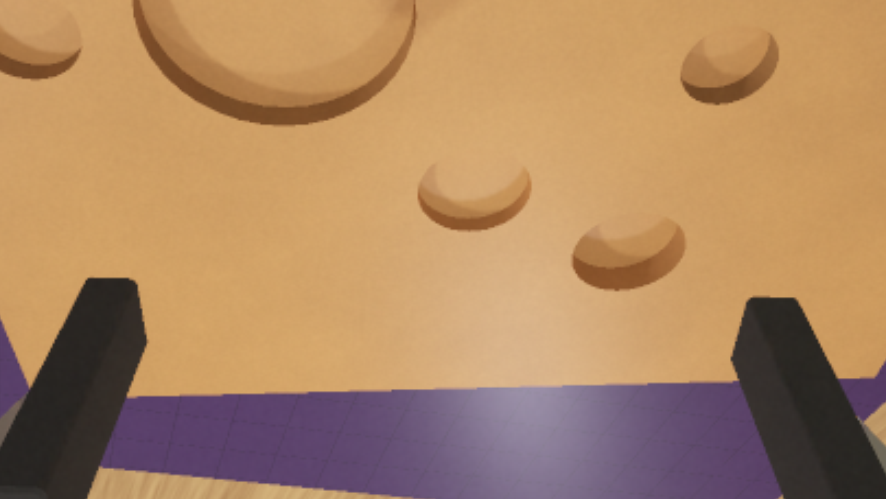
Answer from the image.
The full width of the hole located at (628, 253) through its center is 0.9 inches.
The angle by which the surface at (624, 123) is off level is 0 deg.
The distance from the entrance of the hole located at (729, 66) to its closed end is 0.2 inches.
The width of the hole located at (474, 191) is 0.9 inches.
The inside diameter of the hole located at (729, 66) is 0.7 inches.
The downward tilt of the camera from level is 43 deg.
